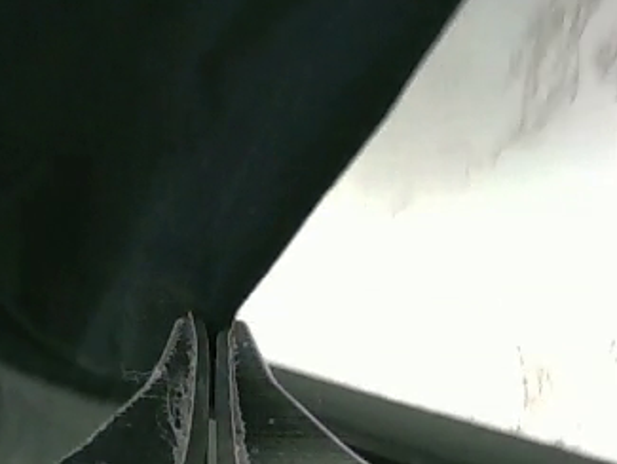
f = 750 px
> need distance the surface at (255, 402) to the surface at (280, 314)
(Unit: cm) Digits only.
22.7
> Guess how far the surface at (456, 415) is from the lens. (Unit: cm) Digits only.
29.9
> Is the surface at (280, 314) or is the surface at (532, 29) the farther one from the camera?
surface at (280, 314)
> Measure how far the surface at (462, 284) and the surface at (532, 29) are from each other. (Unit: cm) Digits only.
9.4
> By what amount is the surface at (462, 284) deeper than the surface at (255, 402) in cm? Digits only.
18.7
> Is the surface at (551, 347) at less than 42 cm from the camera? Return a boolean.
true
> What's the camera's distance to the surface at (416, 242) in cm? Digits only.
29.1
